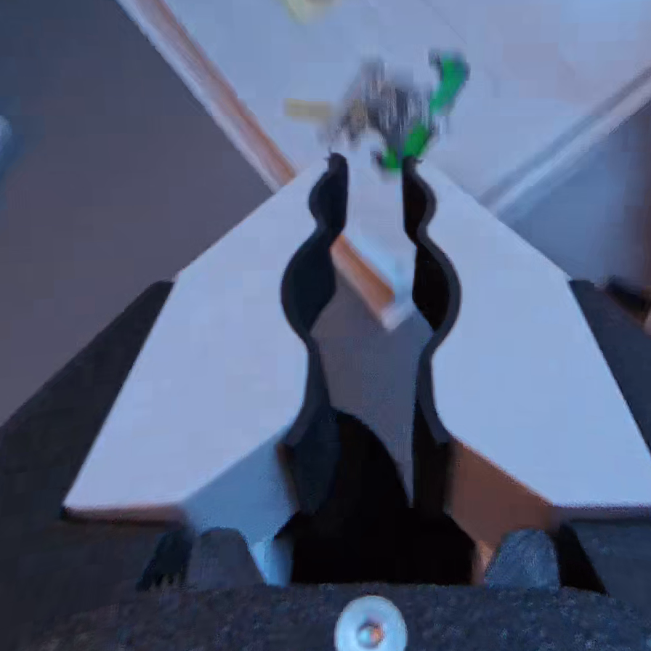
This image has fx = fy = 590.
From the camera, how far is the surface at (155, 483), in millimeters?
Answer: 72
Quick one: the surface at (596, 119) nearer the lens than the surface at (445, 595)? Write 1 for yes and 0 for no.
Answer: 0
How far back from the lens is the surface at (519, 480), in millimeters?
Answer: 68
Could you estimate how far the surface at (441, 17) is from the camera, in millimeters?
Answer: 189
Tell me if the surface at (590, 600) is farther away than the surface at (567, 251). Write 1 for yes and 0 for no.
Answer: 0
